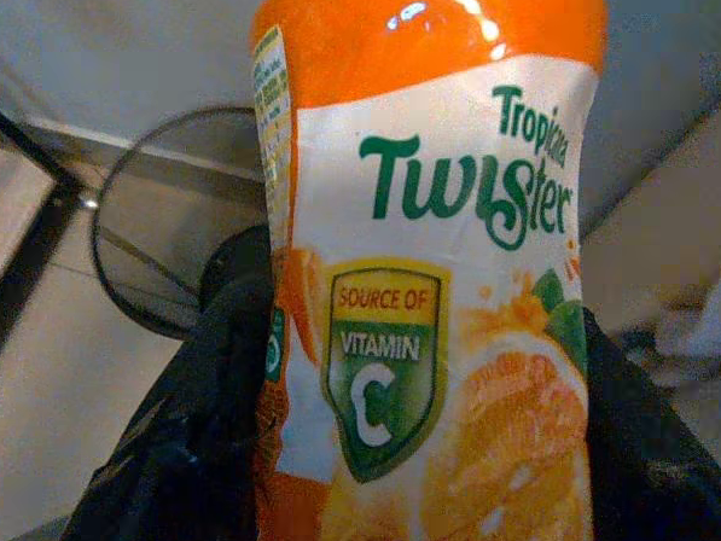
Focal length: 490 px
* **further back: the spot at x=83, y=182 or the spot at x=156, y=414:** spot at x=83, y=182
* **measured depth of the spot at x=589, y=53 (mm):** 65
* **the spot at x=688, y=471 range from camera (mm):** 57
